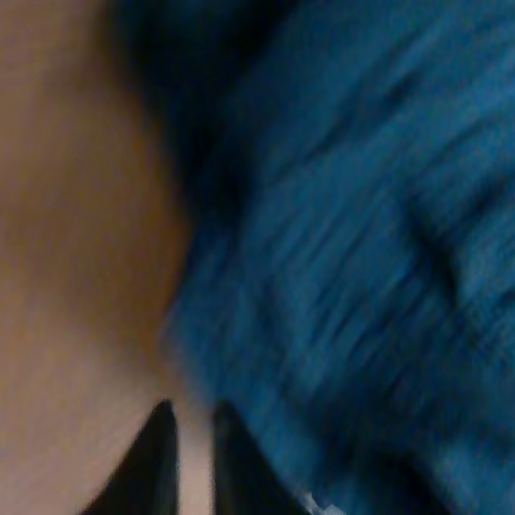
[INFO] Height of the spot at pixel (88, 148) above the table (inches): 0.0
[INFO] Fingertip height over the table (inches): 4.0
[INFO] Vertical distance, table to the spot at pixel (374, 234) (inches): 0.7
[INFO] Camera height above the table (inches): 7.4
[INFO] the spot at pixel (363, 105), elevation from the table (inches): 0.9
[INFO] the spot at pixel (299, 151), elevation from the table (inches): 0.8
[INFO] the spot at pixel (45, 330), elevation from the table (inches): 0.0
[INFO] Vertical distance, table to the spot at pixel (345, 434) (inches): 0.8
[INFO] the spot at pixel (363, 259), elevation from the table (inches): 0.7
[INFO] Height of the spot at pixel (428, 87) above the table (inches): 1.0
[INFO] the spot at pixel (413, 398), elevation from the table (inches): 1.0
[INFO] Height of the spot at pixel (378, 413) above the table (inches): 0.9
